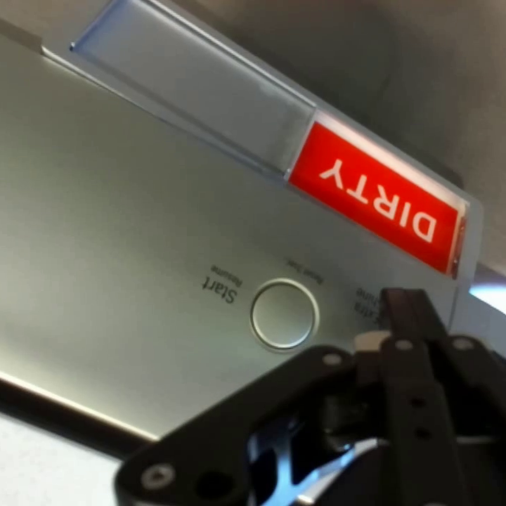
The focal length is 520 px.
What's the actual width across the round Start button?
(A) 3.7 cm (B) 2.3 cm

B

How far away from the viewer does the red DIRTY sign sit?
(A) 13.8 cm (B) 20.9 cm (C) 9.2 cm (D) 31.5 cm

B

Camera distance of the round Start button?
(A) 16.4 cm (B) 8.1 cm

A

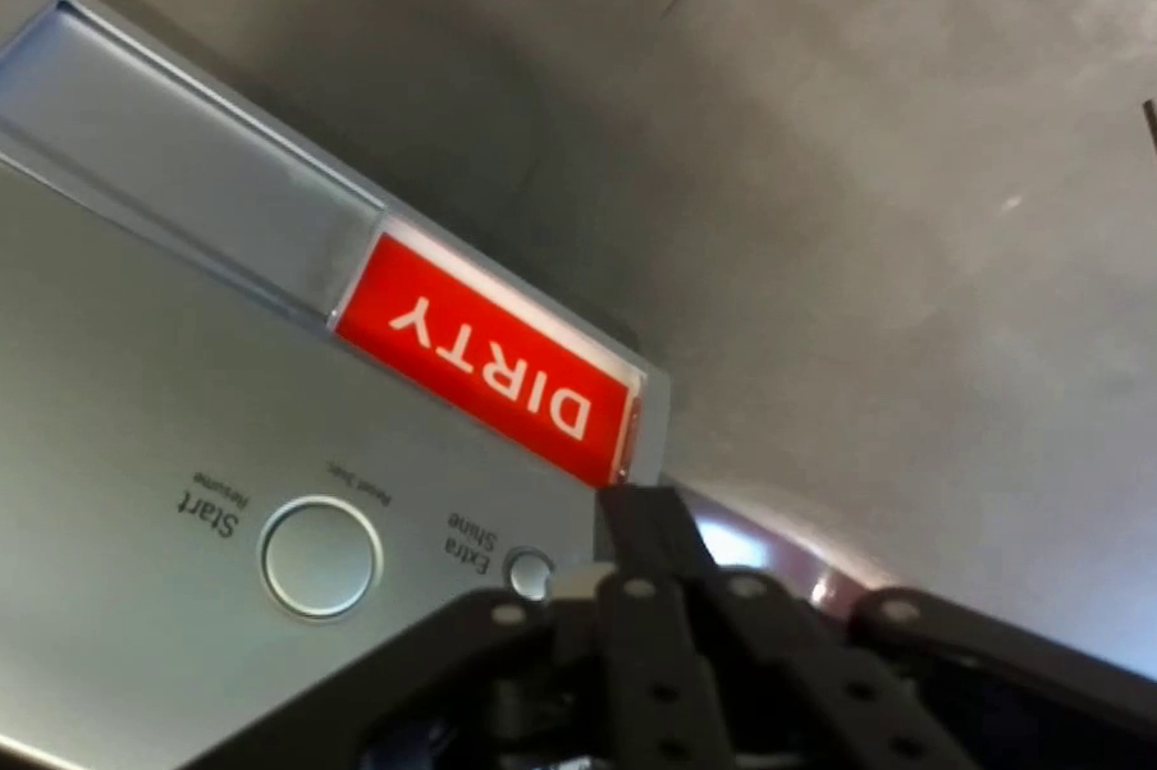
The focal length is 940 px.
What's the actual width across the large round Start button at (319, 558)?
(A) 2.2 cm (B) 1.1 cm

A

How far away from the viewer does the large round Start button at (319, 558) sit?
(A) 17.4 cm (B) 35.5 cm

A

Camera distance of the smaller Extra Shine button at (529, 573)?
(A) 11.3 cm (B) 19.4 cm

B

